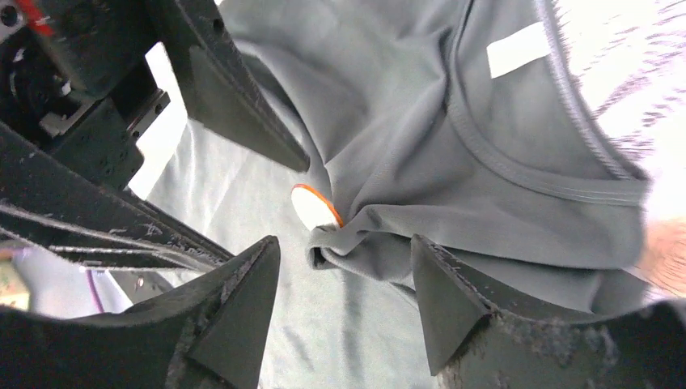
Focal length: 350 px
- point (x=124, y=177) z-depth: 17.3 cm.
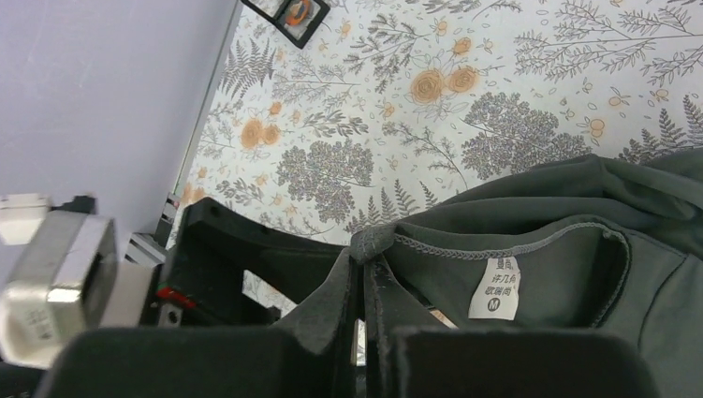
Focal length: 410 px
- point (x=549, y=247) z-depth: 30.0 cm.
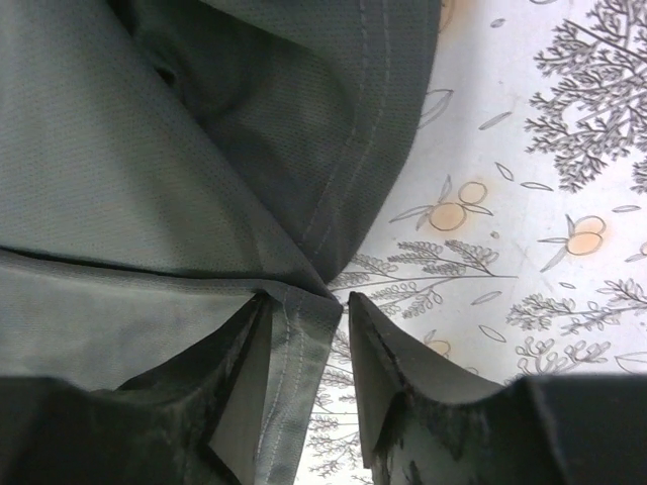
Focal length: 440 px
- the stitched hem near (x=299, y=343) z-depth: 15.5 cm.
